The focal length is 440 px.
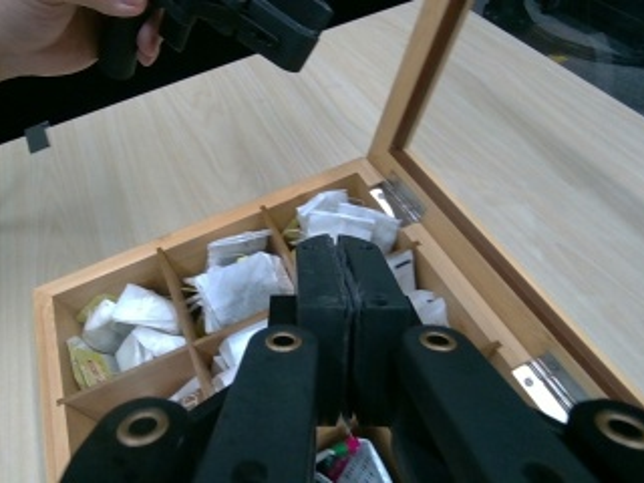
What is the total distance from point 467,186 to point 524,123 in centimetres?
10.2

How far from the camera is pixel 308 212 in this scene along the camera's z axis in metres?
0.27

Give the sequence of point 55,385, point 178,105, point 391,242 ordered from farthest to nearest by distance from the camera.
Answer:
point 178,105, point 391,242, point 55,385

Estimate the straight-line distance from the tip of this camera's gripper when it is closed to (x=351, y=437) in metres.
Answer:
0.12

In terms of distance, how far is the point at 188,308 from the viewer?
26.0 cm

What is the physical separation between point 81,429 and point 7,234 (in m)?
0.25

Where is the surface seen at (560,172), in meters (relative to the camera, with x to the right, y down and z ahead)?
(0.204, -0.059, 0.386)

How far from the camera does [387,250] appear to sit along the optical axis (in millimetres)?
273

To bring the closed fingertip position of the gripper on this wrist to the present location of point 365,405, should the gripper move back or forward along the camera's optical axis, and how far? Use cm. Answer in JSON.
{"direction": "back", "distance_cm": 3.2}

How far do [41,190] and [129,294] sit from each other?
9.20 inches

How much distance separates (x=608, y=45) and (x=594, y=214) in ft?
5.02

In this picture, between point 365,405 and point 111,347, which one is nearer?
point 365,405

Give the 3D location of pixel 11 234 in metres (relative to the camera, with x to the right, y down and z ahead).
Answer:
(-0.281, -0.006, 0.376)

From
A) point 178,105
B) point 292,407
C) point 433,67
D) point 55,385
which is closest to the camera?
point 292,407

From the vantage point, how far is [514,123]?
0.42 meters

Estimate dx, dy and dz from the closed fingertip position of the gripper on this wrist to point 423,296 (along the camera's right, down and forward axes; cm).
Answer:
(5.5, 2.5, 13.8)

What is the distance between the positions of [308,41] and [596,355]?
203mm

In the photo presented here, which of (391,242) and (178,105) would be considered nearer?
(391,242)

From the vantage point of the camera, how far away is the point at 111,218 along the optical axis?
381 millimetres

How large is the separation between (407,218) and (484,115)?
0.22m

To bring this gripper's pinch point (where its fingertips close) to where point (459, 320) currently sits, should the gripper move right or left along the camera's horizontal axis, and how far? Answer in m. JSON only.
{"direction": "right", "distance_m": 0.071}

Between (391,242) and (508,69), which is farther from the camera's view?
(508,69)

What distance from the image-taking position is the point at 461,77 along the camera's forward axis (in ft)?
1.55

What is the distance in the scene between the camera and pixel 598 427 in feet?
0.18

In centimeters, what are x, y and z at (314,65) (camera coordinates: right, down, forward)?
(-0.8, -20.2, 50.1)

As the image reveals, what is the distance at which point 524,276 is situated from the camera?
221 millimetres

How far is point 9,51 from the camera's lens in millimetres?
244
